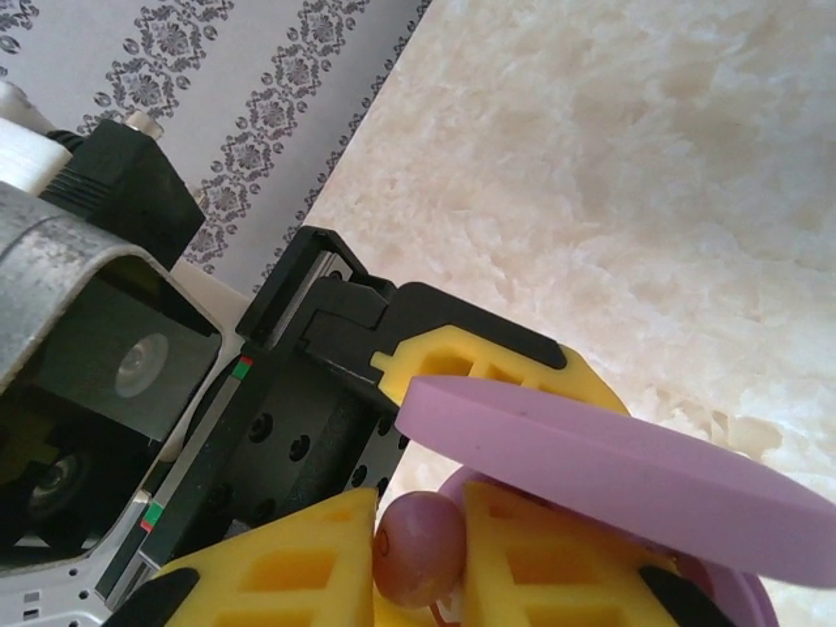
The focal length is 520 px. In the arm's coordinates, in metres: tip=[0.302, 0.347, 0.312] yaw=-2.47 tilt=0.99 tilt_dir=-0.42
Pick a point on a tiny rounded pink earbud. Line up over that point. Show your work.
Tiny rounded pink earbud: at (418, 546)
Spot straight below the gripper: (421, 513)
Error right in the picture ≈ 0.007 m
Error up in the picture ≈ -0.006 m
Picture right, in the arm's axes = (cos(yaw), sin(yaw)) = (cos(-2.47), sin(-2.47)) = (-0.783, -0.622)
Picture up, in the arm's axes = (-sin(yaw), cos(yaw)) = (0.622, -0.783)
Move = error right × picture right + error up × picture up = 0.007 × (-0.783, -0.622) + (-0.006) × (0.622, -0.783) = (-0.009, 0.000) m
Goal = tip + move = (0.302, 0.347) + (-0.009, 0.000) = (0.293, 0.347) m
Length of the move = √((-0.009)² + 0.000²) = 0.009 m
Lined up already (within 0.02 m)? 0.009 < 0.02, so yes
